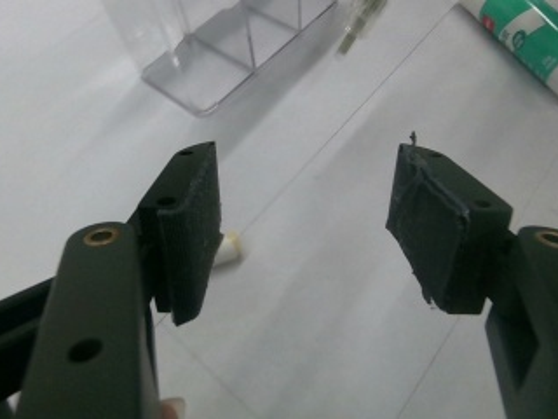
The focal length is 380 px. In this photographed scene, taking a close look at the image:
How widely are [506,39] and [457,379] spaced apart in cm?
17.7

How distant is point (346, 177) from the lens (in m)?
0.181

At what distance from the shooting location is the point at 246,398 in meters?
0.140

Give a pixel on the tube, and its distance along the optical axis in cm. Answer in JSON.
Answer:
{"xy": [551, 41], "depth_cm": 18.2}

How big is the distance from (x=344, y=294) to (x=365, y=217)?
0.121 feet

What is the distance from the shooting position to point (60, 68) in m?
0.235

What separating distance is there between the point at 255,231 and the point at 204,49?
127mm

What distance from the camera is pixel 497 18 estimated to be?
7.99 inches

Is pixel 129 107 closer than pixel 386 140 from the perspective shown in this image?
No

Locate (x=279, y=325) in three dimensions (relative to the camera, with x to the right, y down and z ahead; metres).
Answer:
(0.000, 0.046, 0.151)

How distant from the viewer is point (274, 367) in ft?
0.472

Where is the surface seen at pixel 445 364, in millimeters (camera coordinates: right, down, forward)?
(62, 57, 139)

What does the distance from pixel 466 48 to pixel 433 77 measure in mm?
32

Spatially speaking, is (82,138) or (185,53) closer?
(82,138)

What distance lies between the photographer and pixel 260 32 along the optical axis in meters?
0.233

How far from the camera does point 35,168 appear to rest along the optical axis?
20.0cm

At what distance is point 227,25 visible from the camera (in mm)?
239

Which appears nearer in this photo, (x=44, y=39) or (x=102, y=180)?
(x=102, y=180)
